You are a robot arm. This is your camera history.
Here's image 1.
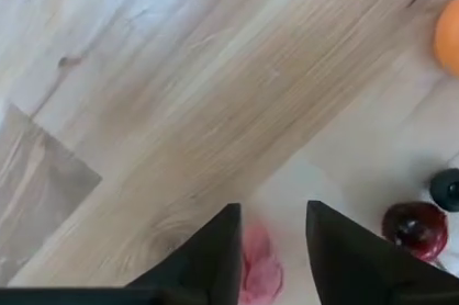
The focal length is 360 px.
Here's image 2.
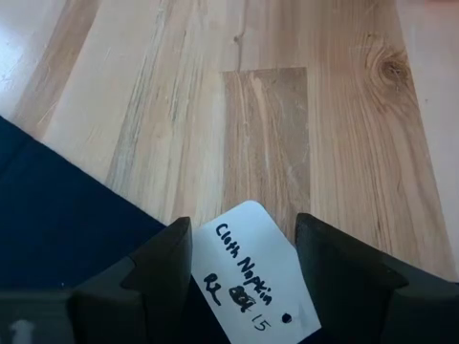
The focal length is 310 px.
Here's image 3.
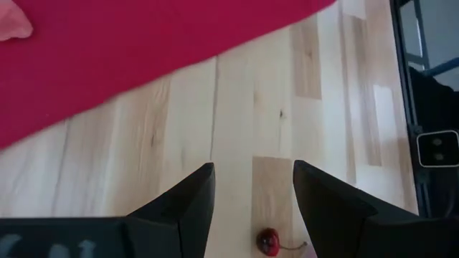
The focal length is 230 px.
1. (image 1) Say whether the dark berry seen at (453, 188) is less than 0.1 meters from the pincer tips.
yes
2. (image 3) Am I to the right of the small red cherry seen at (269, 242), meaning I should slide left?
no
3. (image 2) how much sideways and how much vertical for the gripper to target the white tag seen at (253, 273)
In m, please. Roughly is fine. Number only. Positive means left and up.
[0.00, -0.01]
